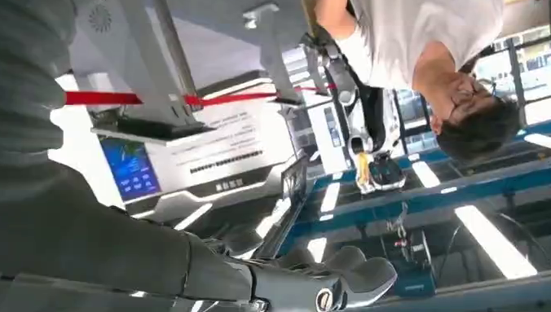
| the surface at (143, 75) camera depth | 4.6 ft |
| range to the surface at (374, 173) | 7.3 ft |
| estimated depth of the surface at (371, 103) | 6.7 ft |
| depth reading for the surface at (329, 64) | 6.5 ft |
